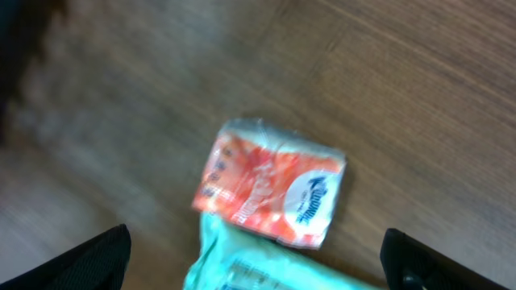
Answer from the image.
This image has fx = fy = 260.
the small red-and-white packet at (272, 173) width estimate (inches): 3
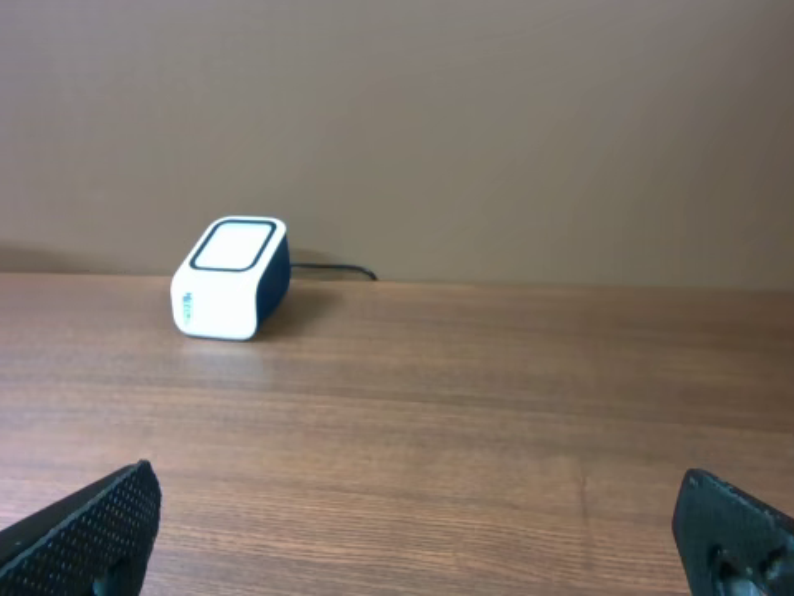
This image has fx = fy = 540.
the white barcode scanner at (232, 275) width estimate (inches): 4
